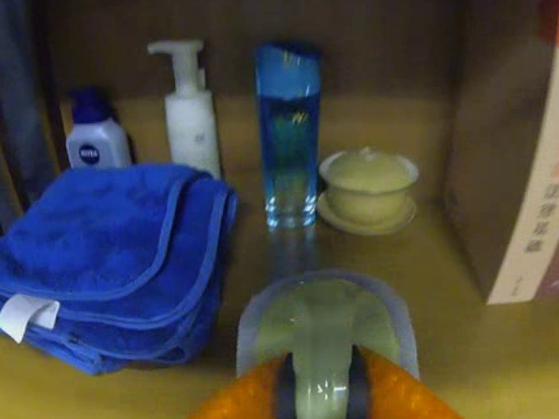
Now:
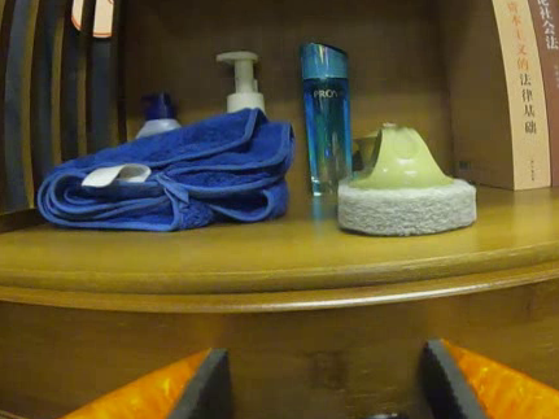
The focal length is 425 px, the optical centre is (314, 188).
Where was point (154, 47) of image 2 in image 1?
[81, 19]
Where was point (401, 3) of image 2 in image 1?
out of view
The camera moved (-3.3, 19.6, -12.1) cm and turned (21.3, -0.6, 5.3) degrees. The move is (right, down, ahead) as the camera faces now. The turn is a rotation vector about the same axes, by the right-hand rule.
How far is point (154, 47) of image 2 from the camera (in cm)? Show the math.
Match in image 1: (81, 19)
Lens distortion: too large to triangulate
Estimated depth ≈ 54.1 cm
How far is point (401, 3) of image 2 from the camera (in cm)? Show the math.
Match in image 1: out of view, so can't triangulate
Estimated depth ≈ 53.6 cm
